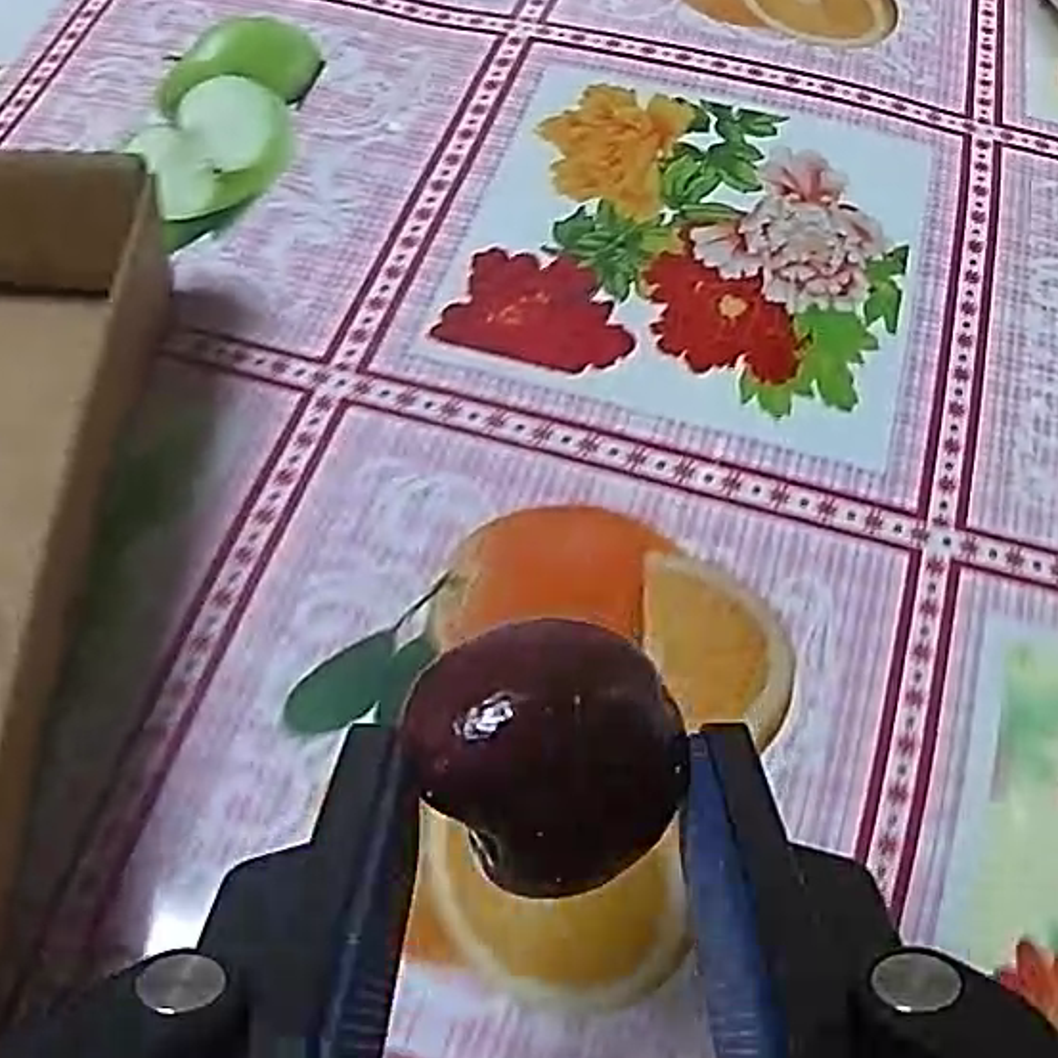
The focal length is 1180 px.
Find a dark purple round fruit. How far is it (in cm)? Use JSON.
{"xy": [544, 733], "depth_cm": 11.0}
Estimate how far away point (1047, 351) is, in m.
0.24
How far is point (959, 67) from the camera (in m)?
0.29
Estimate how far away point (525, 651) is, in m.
0.11
